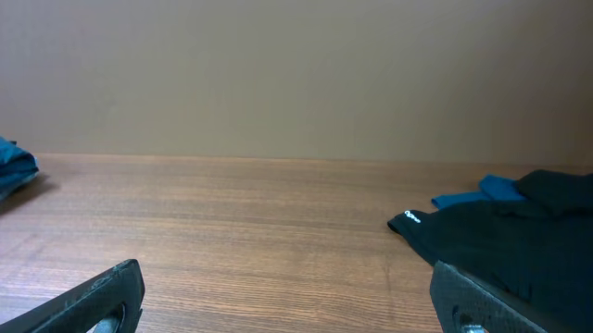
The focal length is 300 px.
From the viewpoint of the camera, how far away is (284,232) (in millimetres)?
412

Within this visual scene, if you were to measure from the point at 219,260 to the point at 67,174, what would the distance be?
0.43 meters

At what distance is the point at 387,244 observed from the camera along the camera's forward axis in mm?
385

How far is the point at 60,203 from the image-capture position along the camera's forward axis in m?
0.49

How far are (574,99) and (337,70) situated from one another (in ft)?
1.39

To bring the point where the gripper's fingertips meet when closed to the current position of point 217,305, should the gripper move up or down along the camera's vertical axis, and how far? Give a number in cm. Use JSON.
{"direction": "down", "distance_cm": 10.9}

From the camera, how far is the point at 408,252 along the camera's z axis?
0.37m

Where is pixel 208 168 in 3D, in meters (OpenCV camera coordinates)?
(-0.168, 0.007, 0.597)

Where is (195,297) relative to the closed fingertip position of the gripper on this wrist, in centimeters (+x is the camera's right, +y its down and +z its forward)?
(-10.4, 10.5, 22.1)

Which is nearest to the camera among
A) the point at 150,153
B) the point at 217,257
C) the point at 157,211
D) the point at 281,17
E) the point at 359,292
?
the point at 359,292

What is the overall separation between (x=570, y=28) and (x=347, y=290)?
553mm

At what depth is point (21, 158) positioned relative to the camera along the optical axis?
1.672ft

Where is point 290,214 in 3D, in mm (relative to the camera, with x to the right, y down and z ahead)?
(-5, 73, 451)

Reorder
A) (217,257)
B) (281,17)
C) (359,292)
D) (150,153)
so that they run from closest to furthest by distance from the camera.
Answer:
(359,292), (217,257), (281,17), (150,153)

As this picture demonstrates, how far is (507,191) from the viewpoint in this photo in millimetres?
462

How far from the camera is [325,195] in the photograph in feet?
1.63

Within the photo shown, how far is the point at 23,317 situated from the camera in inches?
2.34

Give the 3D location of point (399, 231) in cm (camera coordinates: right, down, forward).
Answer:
(14.2, 8.9, 40.2)

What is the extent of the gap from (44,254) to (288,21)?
0.50m

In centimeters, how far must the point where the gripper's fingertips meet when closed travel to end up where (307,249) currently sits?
29.5

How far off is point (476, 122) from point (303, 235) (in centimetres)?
41.1

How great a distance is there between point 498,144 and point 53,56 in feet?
2.94

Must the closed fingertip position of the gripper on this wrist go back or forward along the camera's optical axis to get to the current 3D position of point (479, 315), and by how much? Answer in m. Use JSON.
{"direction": "back", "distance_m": 0.022}

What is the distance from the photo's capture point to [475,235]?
15.40 inches

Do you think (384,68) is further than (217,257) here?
Yes

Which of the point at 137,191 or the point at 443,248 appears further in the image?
the point at 137,191

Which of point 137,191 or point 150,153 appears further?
point 150,153
